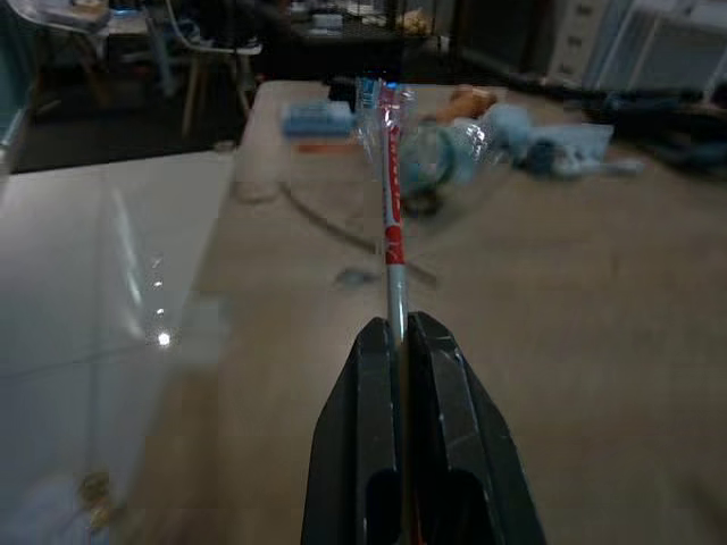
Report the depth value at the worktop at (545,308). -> That's 309 mm.
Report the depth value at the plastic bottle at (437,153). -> That's 380 mm.
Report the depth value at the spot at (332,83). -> That's 575 mm.
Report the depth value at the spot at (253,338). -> That's 274 mm.
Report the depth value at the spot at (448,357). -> That's 85 mm.
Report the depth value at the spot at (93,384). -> That's 1028 mm.
